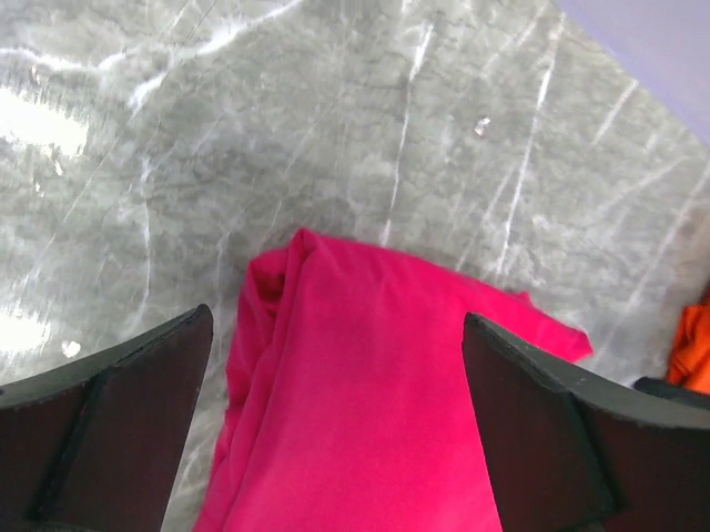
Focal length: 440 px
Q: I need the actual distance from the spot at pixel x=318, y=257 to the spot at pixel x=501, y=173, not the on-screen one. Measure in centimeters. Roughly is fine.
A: Roughly 15 centimeters.
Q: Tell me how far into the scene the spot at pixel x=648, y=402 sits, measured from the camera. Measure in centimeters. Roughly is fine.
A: Depth: 8 centimeters.
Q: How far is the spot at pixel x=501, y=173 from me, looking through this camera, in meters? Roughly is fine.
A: Close to 0.28 meters.
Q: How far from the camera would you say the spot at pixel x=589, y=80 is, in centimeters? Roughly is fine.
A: Its depth is about 30 centimeters.
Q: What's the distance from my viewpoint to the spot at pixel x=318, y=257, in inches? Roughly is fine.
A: The camera is 8 inches from the spot at pixel x=318, y=257.
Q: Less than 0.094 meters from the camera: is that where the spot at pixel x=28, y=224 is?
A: No
